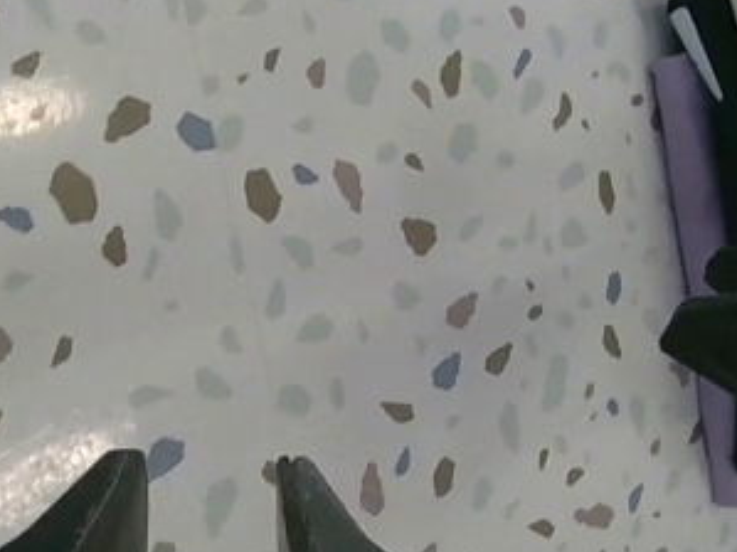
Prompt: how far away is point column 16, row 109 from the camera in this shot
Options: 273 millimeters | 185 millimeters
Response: 273 millimeters

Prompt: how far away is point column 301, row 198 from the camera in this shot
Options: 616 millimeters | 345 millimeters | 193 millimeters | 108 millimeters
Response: 345 millimeters

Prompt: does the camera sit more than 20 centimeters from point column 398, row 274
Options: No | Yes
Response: Yes

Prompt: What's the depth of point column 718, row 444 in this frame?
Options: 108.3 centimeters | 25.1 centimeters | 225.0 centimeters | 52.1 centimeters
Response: 52.1 centimeters

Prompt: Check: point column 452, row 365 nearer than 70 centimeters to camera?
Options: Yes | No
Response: Yes

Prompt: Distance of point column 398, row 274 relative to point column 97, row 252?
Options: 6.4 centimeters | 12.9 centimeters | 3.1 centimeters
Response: 12.9 centimeters

